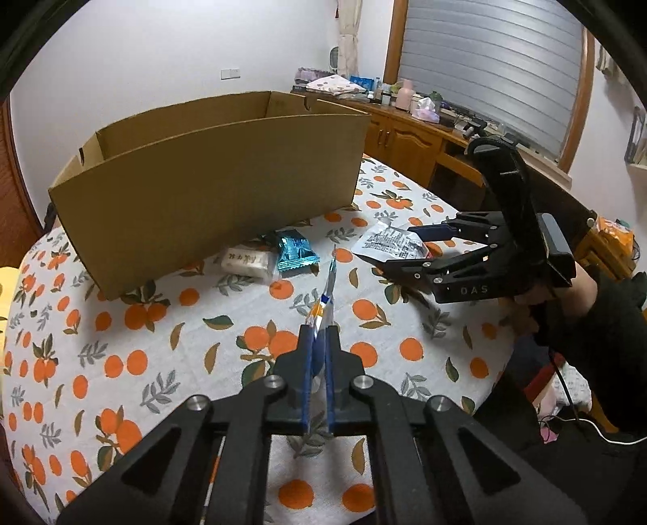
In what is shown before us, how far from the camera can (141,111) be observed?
1.204 meters

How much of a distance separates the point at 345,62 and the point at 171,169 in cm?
213.8

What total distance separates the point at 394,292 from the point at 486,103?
5.553 ft

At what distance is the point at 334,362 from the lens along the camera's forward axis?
0.094 metres

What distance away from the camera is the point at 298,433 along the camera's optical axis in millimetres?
66

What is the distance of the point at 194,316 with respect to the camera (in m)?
0.175

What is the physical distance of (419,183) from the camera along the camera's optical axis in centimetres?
131.8

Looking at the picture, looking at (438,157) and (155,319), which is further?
(438,157)

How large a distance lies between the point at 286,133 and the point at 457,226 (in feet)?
0.627

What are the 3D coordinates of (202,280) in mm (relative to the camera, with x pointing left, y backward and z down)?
(104, -201, 11)

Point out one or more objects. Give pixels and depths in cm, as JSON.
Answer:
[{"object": "white wrapped snack", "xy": [247, 261], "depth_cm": 20.3}, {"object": "round table", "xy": [121, 355], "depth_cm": 13.7}, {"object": "blue foil snack", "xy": [295, 253], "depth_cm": 21.7}, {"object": "open cardboard box", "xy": [210, 186], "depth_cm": 17.5}]

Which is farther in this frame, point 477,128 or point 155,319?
point 477,128

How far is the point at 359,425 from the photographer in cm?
6.6

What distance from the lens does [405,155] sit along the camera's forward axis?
4.274 ft

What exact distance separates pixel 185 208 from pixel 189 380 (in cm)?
12.9

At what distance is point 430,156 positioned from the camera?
1177mm

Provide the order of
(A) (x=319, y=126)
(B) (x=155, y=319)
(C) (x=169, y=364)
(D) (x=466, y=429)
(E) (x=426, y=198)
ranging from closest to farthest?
(D) (x=466, y=429) < (C) (x=169, y=364) < (B) (x=155, y=319) < (A) (x=319, y=126) < (E) (x=426, y=198)

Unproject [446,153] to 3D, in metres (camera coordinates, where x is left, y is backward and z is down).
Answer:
(-0.670, -1.106, -0.613)
